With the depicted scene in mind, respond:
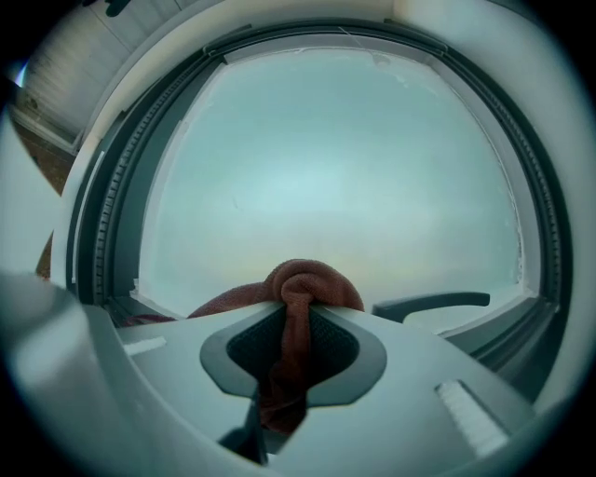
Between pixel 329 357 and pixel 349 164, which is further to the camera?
pixel 349 164

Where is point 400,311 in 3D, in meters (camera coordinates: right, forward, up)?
(0.079, 0.086, -0.059)

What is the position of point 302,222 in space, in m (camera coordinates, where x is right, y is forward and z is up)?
(0.004, 0.146, 0.013)

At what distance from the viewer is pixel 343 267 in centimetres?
13.2

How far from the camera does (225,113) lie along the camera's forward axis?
0.676ft

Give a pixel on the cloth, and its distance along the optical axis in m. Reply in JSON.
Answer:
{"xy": [300, 289], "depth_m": 0.098}

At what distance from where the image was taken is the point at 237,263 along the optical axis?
148mm

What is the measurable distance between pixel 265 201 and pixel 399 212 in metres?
0.149

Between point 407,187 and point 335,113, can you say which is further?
point 335,113

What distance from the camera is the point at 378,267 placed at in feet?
0.417

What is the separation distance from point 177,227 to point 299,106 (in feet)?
0.878

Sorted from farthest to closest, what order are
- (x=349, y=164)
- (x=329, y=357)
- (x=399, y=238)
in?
1. (x=349, y=164)
2. (x=399, y=238)
3. (x=329, y=357)

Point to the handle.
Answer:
(430, 303)

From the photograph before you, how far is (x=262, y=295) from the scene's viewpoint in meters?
0.102

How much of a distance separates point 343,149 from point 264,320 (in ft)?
0.628

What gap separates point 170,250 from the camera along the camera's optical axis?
16.7 centimetres

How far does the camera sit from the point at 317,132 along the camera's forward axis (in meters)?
0.165

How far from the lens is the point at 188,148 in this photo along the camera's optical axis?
7.98 inches

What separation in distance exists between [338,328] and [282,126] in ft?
0.789
